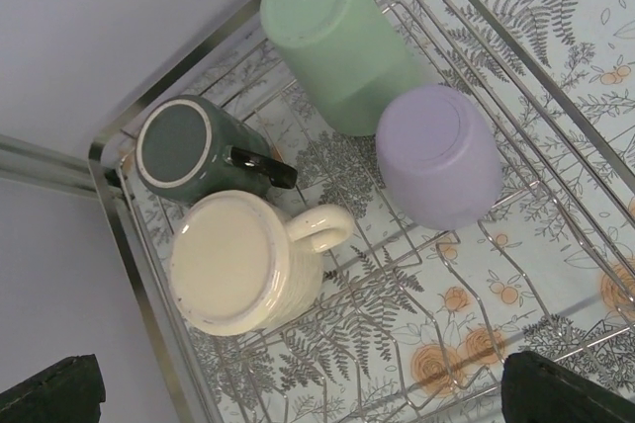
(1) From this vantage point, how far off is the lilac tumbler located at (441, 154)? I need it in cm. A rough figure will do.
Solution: 23
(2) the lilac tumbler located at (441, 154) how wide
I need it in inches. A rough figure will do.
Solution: 3
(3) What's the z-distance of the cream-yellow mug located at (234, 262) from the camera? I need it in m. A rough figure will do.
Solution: 0.29
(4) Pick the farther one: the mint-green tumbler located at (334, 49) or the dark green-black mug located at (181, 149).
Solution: dark green-black mug
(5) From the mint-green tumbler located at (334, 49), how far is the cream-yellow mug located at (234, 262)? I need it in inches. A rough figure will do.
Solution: 6
